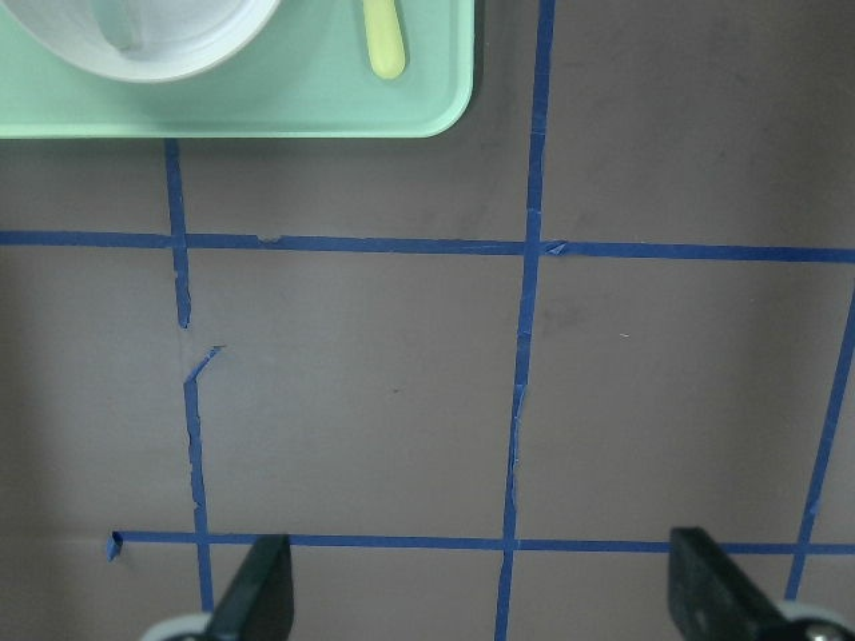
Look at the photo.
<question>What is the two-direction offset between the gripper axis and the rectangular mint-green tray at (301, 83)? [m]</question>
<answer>left 0.096 m, up 0.184 m</answer>
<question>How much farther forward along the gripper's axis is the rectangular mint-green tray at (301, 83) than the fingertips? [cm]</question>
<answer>25.3 cm</answer>
